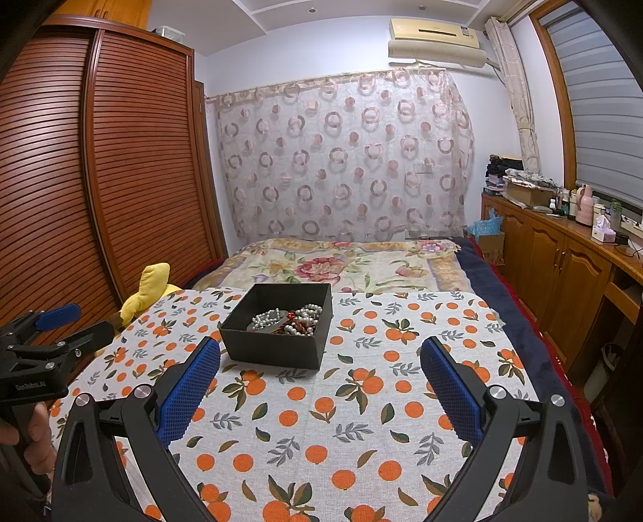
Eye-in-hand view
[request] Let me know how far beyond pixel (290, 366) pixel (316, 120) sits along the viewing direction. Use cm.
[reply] 154.9 cm
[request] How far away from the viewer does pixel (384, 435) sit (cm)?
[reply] 19.7 cm
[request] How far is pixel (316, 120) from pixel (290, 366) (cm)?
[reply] 209.6 cm
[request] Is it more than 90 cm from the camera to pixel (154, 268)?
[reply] No
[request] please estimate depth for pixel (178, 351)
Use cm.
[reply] 33.4 cm
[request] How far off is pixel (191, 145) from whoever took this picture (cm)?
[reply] 112.6 cm
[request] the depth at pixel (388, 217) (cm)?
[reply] 209.5 cm
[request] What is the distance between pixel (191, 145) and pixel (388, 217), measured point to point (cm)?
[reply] 165.6 cm
